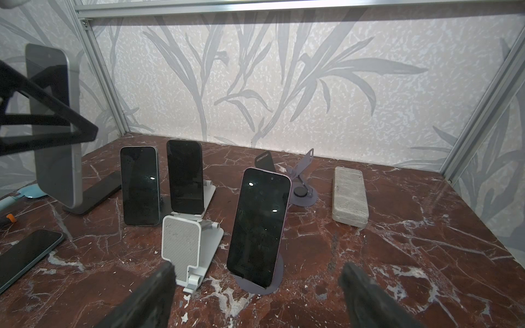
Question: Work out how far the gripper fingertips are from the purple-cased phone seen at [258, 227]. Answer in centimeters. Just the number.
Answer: 16.3

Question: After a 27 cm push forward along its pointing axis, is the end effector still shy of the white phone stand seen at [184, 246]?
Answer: No

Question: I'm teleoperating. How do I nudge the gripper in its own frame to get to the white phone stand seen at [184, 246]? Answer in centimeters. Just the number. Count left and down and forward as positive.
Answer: (+11.0, +13.8, +13.4)

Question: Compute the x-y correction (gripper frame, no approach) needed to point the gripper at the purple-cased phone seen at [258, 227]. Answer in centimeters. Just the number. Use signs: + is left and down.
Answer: (-0.2, +9.7)

